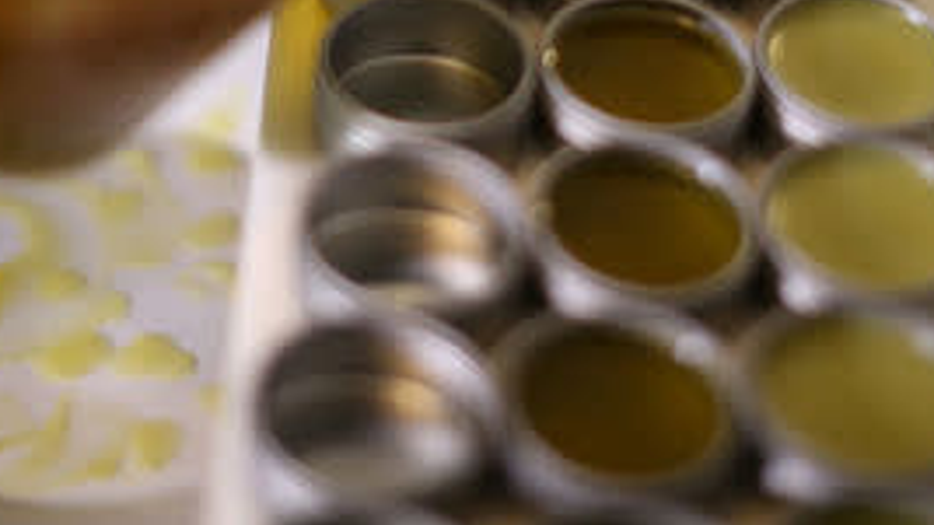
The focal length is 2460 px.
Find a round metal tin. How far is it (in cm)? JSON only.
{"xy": [855, 404], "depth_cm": 51.4}
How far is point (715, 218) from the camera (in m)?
0.553
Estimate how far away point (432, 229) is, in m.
0.547
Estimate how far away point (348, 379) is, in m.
0.512
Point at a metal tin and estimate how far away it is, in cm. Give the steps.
Position in the image: (599, 481)
Opposite edges: (505, 404), (736, 428)
Apparent span = √((736 − 505)² + (428 − 404)²) = 232 px
True span ≈ 4.6 cm
Distance = focal length × true span ÷ apparent span = 2460 × 4.6 ÷ 232 = 48.8 cm
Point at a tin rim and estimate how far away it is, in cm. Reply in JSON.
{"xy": [802, 449], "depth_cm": 49.3}
